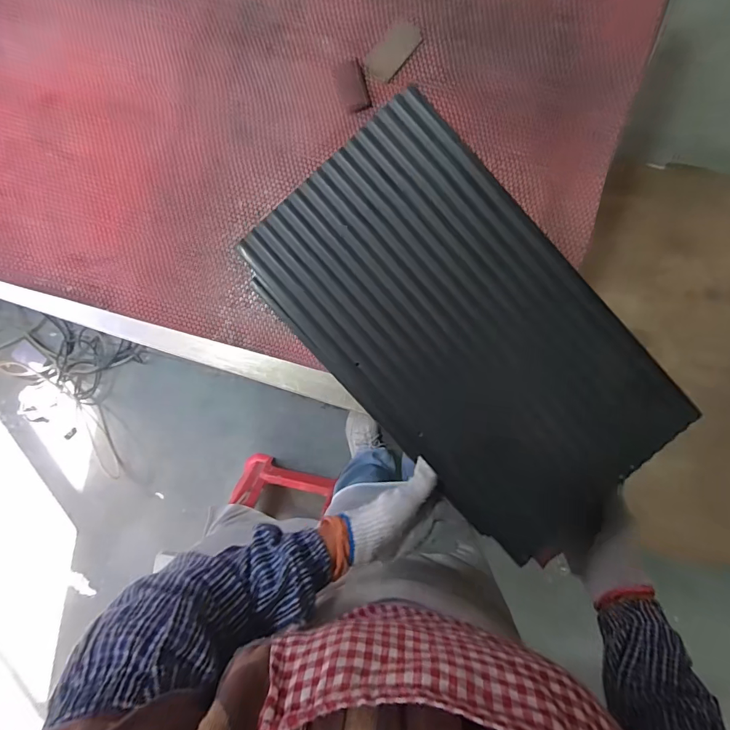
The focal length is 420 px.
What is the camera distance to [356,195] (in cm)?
42.2

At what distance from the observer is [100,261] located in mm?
544

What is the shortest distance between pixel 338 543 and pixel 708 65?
225.1cm

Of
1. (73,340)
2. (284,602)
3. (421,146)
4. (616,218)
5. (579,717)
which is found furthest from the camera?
(73,340)

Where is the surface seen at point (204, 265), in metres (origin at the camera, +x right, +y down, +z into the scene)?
(-0.213, -0.132, 0.556)

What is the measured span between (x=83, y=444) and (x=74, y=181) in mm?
1103

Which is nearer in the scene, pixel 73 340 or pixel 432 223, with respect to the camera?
pixel 432 223

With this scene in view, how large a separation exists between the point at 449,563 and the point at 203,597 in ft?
1.299

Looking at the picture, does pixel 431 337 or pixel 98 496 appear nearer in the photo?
pixel 431 337

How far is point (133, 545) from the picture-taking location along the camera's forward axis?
1330 millimetres

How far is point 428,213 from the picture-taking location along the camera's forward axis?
0.424 m

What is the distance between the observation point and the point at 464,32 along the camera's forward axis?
0.520 m

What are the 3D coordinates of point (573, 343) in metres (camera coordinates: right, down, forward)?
(0.210, -0.022, 0.424)

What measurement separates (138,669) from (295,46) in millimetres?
658

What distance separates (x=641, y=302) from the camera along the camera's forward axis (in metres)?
1.160

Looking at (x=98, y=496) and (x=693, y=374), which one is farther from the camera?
(x=98, y=496)

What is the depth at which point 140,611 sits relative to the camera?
29.6 cm

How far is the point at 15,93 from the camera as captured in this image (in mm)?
544

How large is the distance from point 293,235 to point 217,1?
1.173 ft

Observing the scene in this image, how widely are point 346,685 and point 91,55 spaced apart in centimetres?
73.2

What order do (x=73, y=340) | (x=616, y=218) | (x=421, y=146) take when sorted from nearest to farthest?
(x=421, y=146) < (x=616, y=218) < (x=73, y=340)

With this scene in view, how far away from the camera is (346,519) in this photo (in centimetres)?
45.9

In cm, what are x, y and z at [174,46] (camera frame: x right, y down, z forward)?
(-24.2, -40.4, 53.2)
